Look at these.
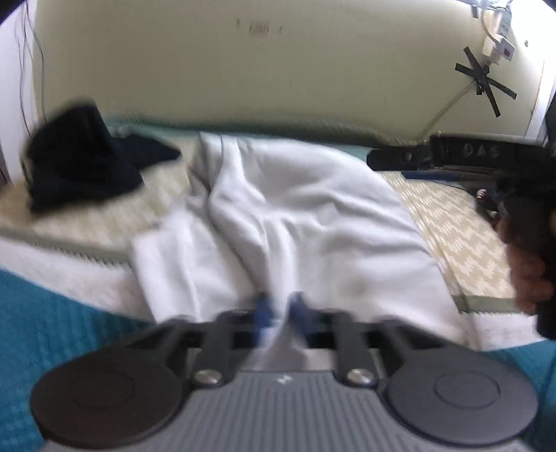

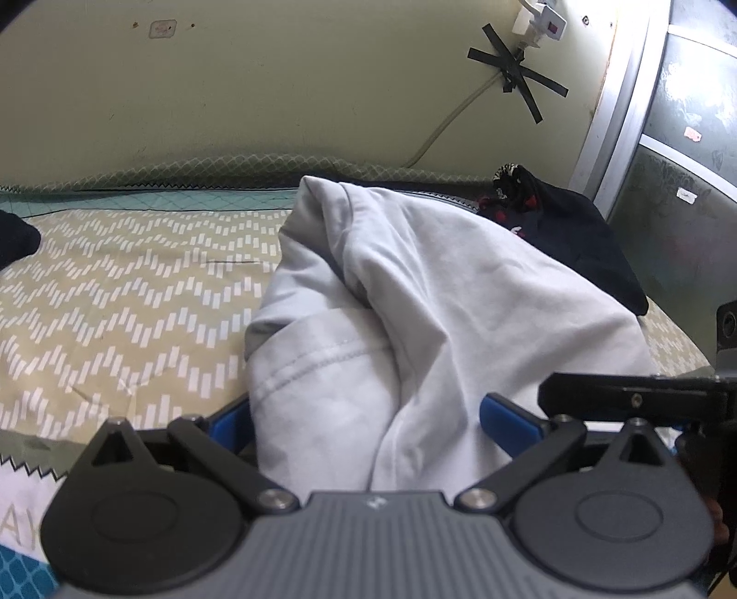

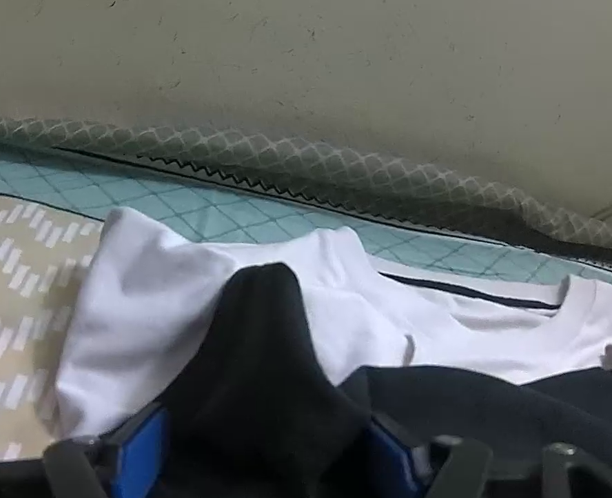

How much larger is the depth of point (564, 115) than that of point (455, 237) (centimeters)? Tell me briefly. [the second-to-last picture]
Depth difference is 33.9 cm.
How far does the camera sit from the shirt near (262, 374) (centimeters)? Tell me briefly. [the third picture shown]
Around 12.7 cm.
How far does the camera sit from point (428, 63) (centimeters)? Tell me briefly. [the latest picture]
Depth: 33.0 cm.
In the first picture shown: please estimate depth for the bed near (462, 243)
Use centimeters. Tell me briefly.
Roughly 27.6 cm from the viewpoint.
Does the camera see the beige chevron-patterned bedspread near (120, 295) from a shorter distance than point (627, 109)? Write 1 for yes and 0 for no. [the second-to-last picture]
1
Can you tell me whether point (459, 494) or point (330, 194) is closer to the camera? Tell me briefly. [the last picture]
That would be point (459, 494).
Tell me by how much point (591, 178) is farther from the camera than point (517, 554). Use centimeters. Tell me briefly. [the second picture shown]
That's about 51.1 cm.
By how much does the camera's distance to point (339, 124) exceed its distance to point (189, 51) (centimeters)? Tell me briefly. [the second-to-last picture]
Approximately 13.5 cm.
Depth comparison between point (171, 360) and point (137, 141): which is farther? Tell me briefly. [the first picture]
Point (137, 141) is farther.
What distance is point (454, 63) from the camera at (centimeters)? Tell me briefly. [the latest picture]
I'd estimate 33.1 cm.
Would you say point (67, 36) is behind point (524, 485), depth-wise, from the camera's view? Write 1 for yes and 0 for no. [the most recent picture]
1
